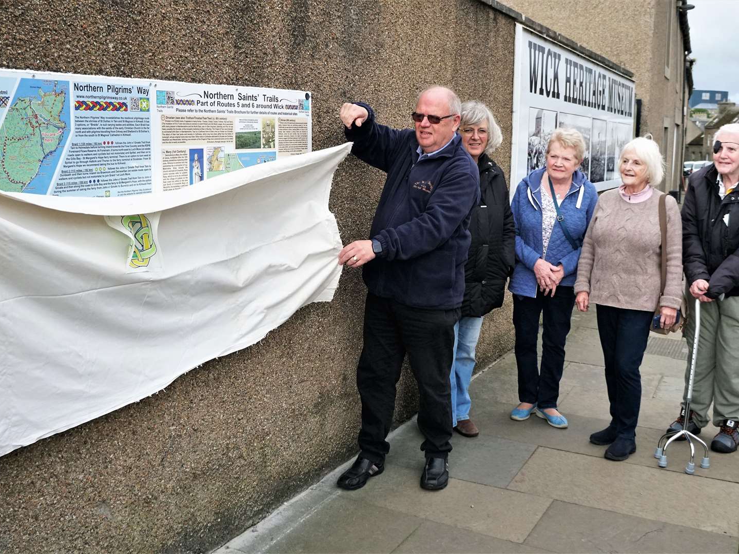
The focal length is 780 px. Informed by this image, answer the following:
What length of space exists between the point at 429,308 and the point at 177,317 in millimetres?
1348

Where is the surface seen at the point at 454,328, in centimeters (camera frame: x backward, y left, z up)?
(-457, -50, -30)

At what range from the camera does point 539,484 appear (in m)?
4.31

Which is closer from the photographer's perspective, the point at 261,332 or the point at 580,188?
the point at 261,332

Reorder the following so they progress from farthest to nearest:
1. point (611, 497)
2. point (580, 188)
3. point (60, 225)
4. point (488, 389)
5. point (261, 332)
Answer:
point (488, 389) > point (580, 188) > point (611, 497) > point (261, 332) > point (60, 225)

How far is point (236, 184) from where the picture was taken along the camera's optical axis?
3.20 metres

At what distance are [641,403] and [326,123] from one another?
3.47m

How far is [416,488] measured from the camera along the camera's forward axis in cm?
419

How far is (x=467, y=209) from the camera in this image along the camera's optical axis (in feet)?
12.6

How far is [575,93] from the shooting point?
28.0 ft

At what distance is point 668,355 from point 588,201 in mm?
3164

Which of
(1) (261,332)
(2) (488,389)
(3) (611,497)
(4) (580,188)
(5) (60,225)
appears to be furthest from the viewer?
(2) (488,389)

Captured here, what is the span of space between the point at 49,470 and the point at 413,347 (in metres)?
1.90

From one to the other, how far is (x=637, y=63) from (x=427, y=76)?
10.3m

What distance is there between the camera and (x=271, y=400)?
12.5ft

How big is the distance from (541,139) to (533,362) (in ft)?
9.71

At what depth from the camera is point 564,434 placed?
5.12 metres

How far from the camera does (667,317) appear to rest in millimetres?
4482

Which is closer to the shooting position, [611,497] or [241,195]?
[241,195]

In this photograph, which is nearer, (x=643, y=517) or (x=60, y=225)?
(x=60, y=225)

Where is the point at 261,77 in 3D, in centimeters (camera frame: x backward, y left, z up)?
(-349, 48, 90)

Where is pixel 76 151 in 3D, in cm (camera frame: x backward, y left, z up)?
(-262, 99, 42)

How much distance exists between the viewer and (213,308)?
3246mm
